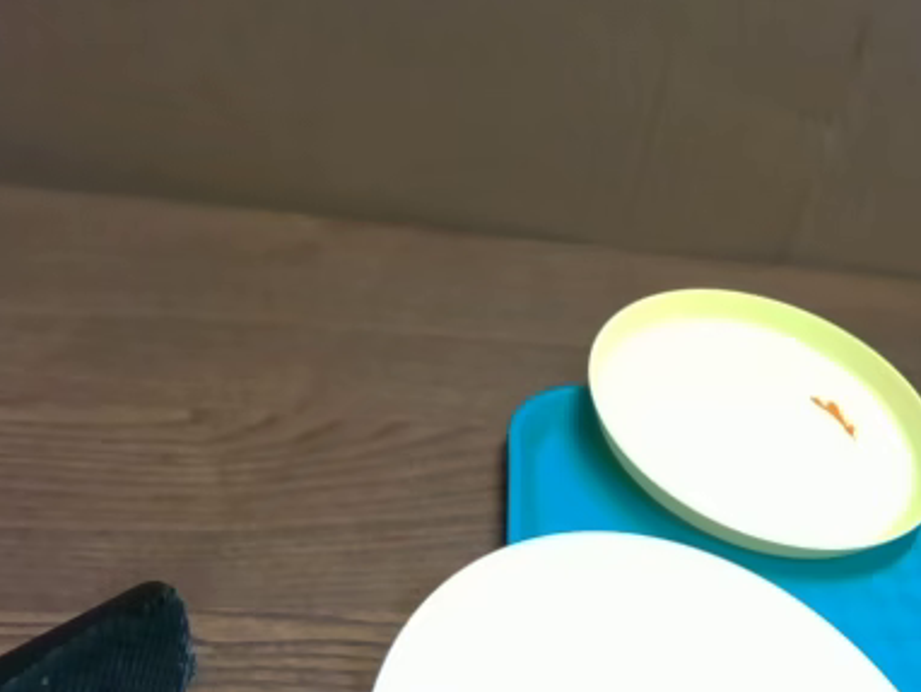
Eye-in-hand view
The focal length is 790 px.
Aligning with the white plate @ (603, 659). Lateral correction? Vertical correction?
Right by 0.5 inches, down by 5.6 inches
Is the yellow plate @ (770, 430) on the left or right of the gripper as seen in the photo?
Right
Along the gripper's forward direction, how far do the fingertips have left to the yellow plate @ (770, 430)?
11.1 inches
how much further forward from the fingertips to the white plate @ (603, 659)
4.9 inches
